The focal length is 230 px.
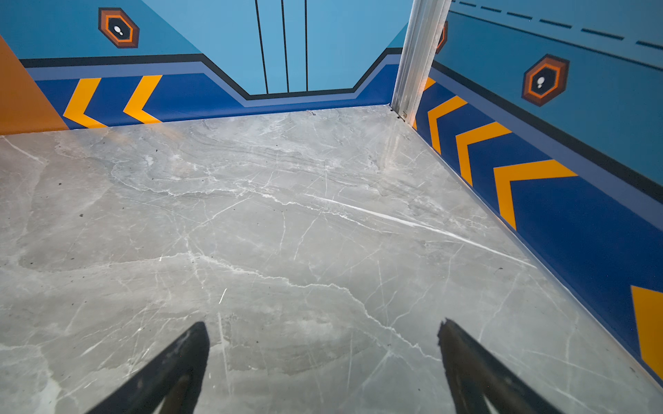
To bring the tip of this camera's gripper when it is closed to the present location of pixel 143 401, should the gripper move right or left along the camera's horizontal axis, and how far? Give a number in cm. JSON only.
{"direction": "left", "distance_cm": 4.8}

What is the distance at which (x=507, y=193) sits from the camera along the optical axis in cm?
30.7

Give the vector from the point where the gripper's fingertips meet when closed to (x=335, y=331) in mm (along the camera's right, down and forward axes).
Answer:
(9, 40, 78)

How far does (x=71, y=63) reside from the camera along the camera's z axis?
1.073 feet

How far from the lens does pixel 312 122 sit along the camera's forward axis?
384mm

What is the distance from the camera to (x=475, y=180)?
0.354 meters

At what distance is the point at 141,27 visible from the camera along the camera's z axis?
0.322m

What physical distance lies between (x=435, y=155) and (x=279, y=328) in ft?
0.957

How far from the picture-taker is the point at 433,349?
0.166 metres

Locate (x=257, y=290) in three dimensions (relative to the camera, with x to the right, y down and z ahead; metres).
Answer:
(-0.055, 0.069, 0.191)

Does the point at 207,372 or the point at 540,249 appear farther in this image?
the point at 540,249

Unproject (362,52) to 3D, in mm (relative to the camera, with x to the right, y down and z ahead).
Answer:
(67, -247, 412)

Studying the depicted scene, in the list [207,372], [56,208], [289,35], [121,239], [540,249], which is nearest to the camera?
[207,372]

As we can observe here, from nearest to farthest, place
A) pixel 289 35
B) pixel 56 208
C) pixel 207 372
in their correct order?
pixel 207 372, pixel 56 208, pixel 289 35

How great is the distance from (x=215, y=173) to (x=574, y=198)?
39.6 centimetres

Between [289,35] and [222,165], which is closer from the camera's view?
[222,165]

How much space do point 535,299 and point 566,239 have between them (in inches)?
4.21

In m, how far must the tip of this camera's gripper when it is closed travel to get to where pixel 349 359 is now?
0.086

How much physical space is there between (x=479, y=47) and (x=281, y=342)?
405 mm

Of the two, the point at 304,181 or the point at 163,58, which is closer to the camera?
the point at 304,181

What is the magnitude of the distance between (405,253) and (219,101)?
1.249 feet

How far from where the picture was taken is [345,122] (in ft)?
1.267

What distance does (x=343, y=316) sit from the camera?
180 mm

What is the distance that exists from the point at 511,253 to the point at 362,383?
18.4 cm

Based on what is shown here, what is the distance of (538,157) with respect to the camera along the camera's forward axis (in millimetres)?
264

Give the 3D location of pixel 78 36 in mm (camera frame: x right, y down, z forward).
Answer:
(-331, -208, 312)

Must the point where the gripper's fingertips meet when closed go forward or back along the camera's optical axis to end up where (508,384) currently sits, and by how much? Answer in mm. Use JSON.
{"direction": "back", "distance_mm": 32}
